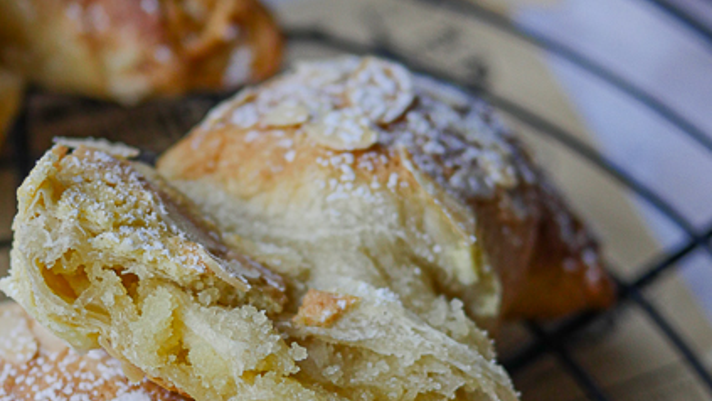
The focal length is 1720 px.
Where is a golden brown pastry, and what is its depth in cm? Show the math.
Position in the image: (312, 255)
Edges: (14, 245), (605, 275)
Apparent size = sqrt((605 - 14)^2 + (275 - 245)^2) = 592 px
True size: about 8.8 cm
Distance from the camera = focal length * true size / apparent size = 1720 * 8.8 / 592 = 25.6 cm
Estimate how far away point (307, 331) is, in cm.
24.0
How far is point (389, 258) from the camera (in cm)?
26.3
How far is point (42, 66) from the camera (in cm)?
33.8
